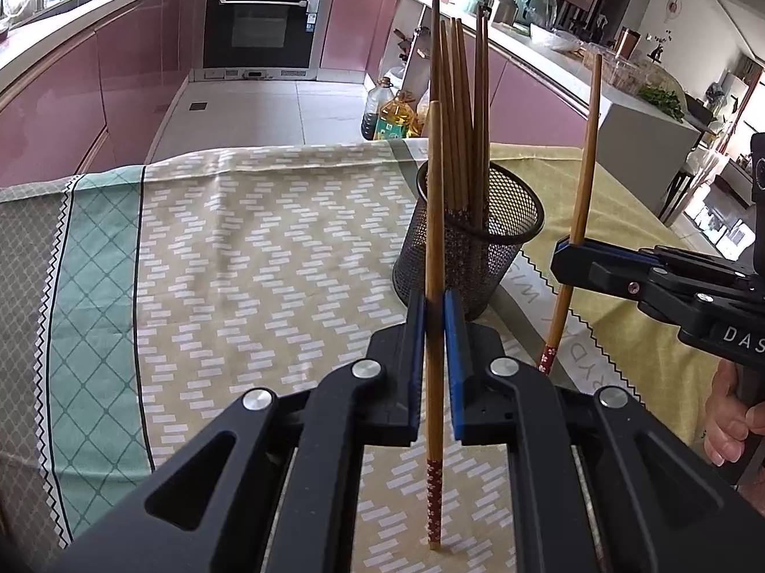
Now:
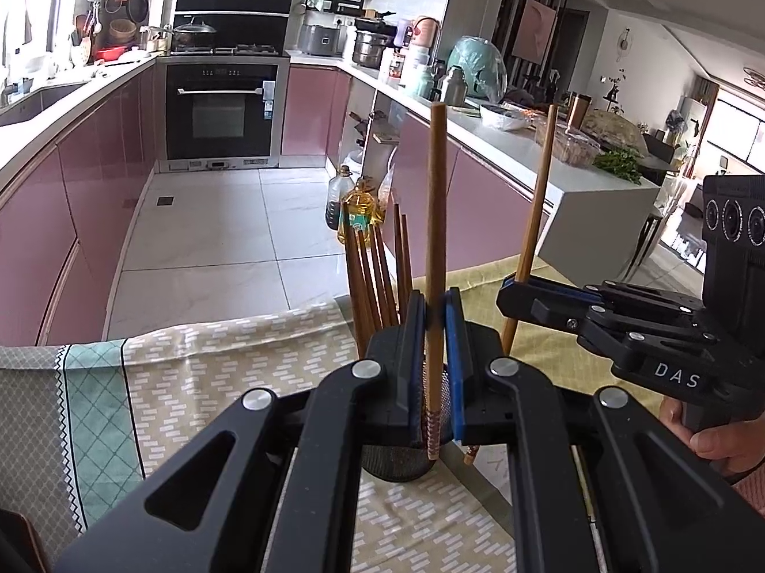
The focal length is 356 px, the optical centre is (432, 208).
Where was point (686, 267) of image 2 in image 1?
[706, 242]
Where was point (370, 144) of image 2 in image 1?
[413, 59]
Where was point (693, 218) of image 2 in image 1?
[722, 191]
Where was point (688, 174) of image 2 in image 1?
[721, 150]
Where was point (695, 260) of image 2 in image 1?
[717, 236]
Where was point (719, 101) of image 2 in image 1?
[761, 84]
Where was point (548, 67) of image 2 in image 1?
[595, 13]
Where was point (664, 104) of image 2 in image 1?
[706, 75]
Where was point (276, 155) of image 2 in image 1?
[315, 68]
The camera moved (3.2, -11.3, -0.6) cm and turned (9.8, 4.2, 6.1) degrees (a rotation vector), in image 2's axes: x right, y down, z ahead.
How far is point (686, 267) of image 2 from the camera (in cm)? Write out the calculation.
In image 1: (706, 242)
Lens distortion: too large to triangulate
Depth ≈ 313.3 cm
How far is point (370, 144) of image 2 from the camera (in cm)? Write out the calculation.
In image 1: (413, 59)
Lens distortion: too large to triangulate
Depth ≈ 181.1 cm
